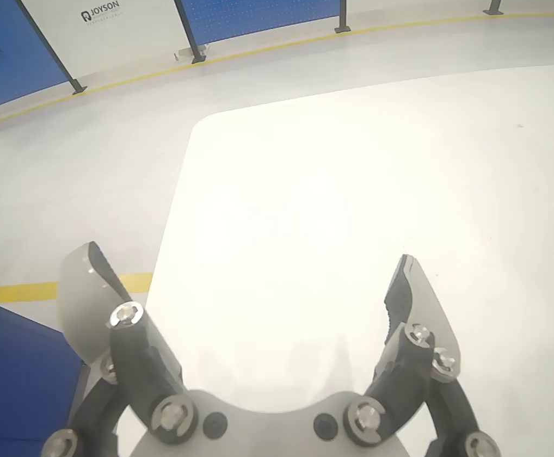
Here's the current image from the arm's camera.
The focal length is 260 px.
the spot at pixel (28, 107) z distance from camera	3135 millimetres
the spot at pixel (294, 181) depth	378 millimetres
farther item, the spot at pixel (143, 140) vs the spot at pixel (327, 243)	The spot at pixel (143, 140)
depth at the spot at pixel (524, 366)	193 millimetres
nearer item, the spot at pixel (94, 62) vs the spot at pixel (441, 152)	The spot at pixel (441, 152)
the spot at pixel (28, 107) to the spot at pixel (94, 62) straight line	1208 millimetres
